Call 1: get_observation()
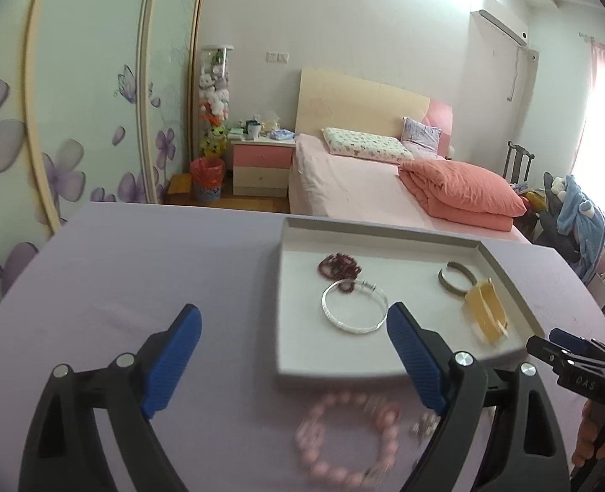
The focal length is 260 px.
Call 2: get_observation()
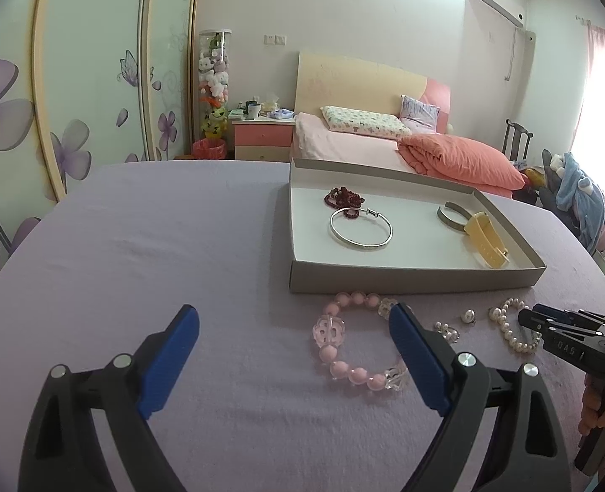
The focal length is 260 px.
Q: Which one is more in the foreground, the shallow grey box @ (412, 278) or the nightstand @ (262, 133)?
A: The shallow grey box.
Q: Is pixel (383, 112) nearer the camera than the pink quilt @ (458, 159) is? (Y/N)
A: N
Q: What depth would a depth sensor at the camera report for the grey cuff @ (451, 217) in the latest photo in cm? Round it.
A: The camera is 34 cm from the grey cuff @ (451, 217) in the latest photo.
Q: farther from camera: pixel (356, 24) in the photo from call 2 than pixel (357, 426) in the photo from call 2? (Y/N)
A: Y
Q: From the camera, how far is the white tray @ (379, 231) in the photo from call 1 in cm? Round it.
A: The white tray @ (379, 231) in the photo from call 1 sits about 34 cm away.
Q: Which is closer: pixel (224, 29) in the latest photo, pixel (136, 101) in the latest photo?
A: Pixel (136, 101) in the latest photo.
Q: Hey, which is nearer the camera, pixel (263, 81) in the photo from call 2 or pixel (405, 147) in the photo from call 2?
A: It's pixel (405, 147) in the photo from call 2.
